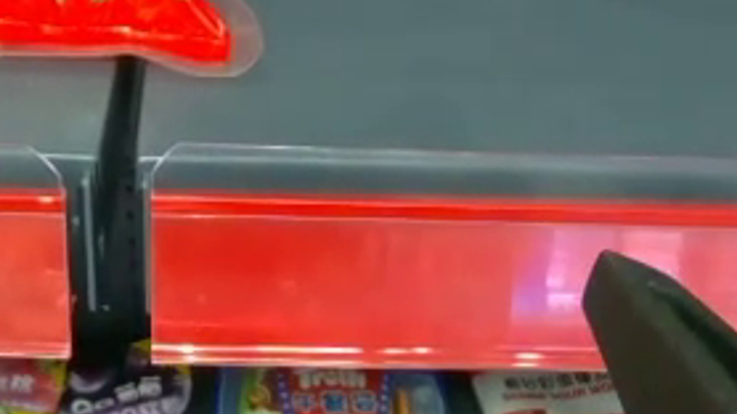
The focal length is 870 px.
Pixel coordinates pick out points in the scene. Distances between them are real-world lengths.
For the log: distance between the point at (351, 123) and the point at (216, 25)?
49 mm.
I want to know how far the point at (587, 110) is from the point at (306, 327).
94 mm.
what is distance of the point at (216, 25) to the camera
244 mm.
Which is further into the scene, the point at (544, 391) or the point at (351, 123)?
The point at (544, 391).
From the camera, how far is the point at (587, 110)?
250 mm.
Which of the point at (27, 149) and the point at (1, 388) is at the front, depth-wise?
The point at (27, 149).
For this image, determine the depth of the point at (306, 327).
231 mm.
